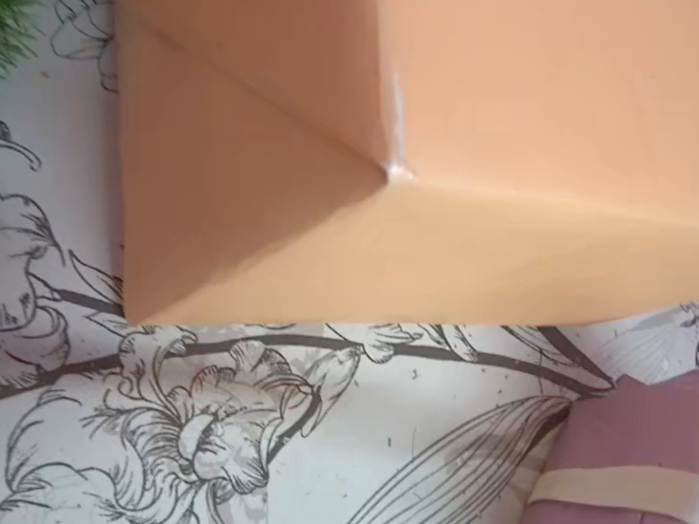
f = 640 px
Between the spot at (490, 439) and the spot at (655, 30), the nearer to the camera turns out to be the spot at (655, 30).
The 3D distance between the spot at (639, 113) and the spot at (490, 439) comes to 0.170 metres.
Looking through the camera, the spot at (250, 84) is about 0.139 metres away.
